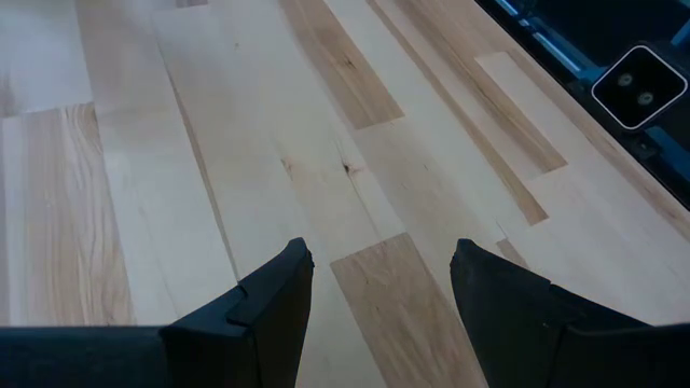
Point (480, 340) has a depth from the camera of 9 cm.
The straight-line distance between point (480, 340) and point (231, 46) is 24 cm.
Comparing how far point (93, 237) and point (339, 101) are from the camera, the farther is point (339, 101).
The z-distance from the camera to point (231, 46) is 24 cm.
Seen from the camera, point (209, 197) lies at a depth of 18 cm.
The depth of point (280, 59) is 24 cm.
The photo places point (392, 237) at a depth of 19 cm.
